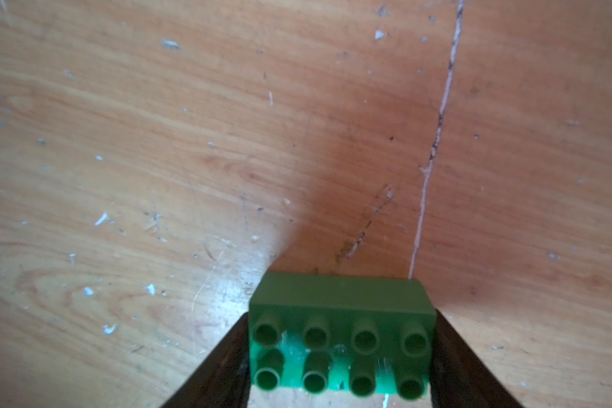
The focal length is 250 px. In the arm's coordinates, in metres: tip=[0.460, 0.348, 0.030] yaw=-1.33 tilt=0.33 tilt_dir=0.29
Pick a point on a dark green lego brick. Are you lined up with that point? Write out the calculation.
Dark green lego brick: at (342, 332)
Spot straight below the gripper: (343, 324)
Gap right in the image ≈ 0.000 m
Gap up in the image ≈ 0.007 m, after correcting for the viewing angle (in raw pixels, the point is below the landing spot)
Image right, in the arm's axes = (cos(yaw), sin(yaw)) = (cos(-1.33), sin(-1.33)) = (0.238, -0.971)
Image up, in the arm's axes = (-sin(yaw), cos(yaw)) = (0.971, 0.238)
Move = gap right · image right + gap up · image up = 0.000 · (0.238, -0.971) + 0.007 · (0.971, 0.238) = (0.007, 0.002) m
New position = tip + move = (0.460, 0.348) + (0.007, 0.002) = (0.467, 0.350) m
Length of the move = √(0.007² + 0.002²) = 0.007 m
Lined up (within 0.02 m)? 0.007 < 0.02, so yes
